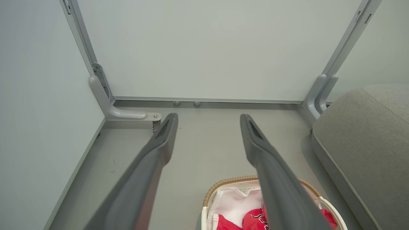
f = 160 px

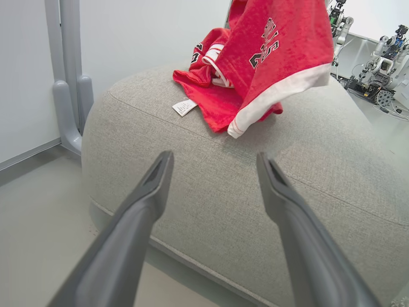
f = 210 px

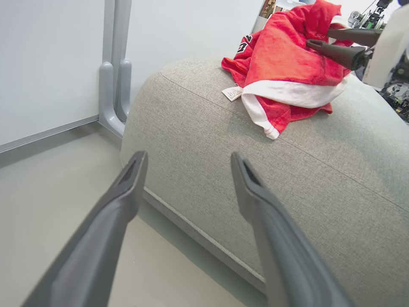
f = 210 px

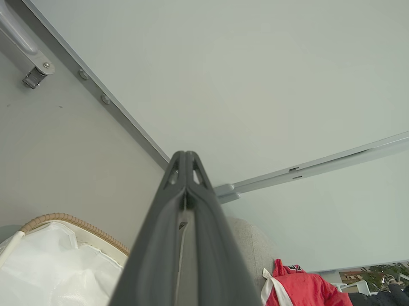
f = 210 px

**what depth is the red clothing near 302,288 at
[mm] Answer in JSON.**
{"estimate_mm": 514}

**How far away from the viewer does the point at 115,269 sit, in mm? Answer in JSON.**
{"estimate_mm": 435}

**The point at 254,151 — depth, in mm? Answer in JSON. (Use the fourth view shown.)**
{"estimate_mm": 766}

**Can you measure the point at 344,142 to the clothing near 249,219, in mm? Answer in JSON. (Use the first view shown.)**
{"estimate_mm": 357}

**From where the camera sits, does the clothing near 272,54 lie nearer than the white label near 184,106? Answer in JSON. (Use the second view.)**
{"estimate": true}

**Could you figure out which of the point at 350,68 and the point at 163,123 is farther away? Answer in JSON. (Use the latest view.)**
{"estimate": "point at 163,123"}

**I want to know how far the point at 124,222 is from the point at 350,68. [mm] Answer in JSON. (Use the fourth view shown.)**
{"estimate_mm": 749}

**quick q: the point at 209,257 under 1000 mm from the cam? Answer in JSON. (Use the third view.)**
{"estimate": true}

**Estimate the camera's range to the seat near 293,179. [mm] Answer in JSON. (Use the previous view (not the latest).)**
{"estimate_mm": 272}

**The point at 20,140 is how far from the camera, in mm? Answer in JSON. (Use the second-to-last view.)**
{"estimate_mm": 428}

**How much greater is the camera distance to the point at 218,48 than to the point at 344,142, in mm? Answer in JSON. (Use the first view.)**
{"estimate_mm": 132}

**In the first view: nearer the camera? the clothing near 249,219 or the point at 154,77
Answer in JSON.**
{"estimate": "clothing near 249,219"}

